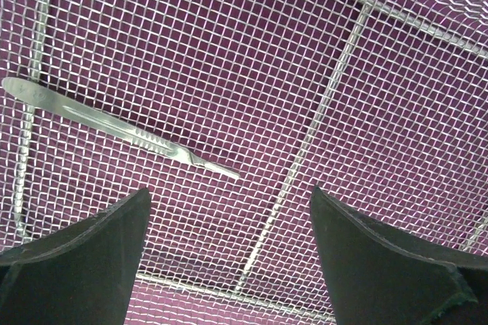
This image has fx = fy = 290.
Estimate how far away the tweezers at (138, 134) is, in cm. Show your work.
True size ≈ 13.8 cm
Opposite edges: (2, 82), (238, 172)
Size in pixels = sqrt((238 - 2)^2 + (172 - 82)^2) = 253 px
Distance from the camera = focal length * true size / size in pixels = 290 * 13.8 / 253 = 15.8 cm
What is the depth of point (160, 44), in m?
0.154
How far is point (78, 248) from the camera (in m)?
0.079
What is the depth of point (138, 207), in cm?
13.0
